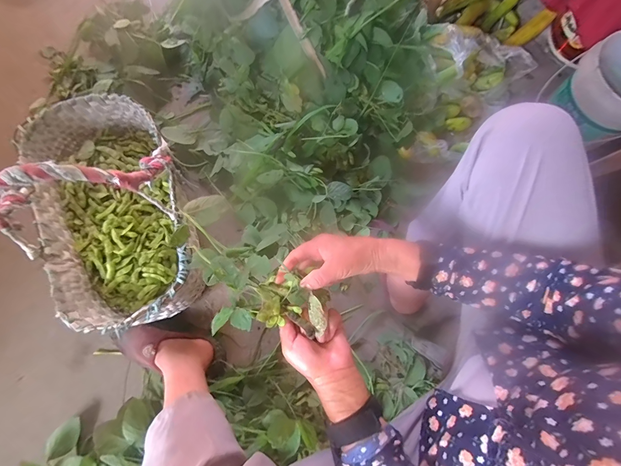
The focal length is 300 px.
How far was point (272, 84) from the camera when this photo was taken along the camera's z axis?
0.741 m

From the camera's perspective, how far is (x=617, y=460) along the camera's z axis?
18.6 cm

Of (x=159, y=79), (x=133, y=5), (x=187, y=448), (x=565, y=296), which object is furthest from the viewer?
(x=133, y=5)

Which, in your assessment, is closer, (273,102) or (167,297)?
(167,297)

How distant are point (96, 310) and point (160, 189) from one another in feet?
0.934

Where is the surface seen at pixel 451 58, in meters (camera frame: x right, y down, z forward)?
(0.364, -0.448, 0.777)

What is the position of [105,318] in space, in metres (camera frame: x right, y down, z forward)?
(-0.421, 0.176, 0.622)

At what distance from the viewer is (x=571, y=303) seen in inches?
11.64

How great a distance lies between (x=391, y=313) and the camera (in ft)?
2.393

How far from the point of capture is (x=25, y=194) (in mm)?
585

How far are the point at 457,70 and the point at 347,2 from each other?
31.7 centimetres

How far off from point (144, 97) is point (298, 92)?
423 millimetres

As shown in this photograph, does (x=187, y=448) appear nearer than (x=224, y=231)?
Yes

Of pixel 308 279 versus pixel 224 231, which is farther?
pixel 224 231

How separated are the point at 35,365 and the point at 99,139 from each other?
54.5cm

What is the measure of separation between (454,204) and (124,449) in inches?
28.76

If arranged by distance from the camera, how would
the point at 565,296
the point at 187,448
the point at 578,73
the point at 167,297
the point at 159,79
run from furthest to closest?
1. the point at 159,79
2. the point at 578,73
3. the point at 167,297
4. the point at 187,448
5. the point at 565,296

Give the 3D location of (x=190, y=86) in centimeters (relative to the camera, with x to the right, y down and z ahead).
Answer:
(-34.4, -42.0, 87.0)

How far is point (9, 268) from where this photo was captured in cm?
76.2

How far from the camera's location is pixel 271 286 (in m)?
0.400

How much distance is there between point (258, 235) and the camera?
0.455 meters

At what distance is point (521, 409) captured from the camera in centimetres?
28.8

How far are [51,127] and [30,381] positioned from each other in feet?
1.894
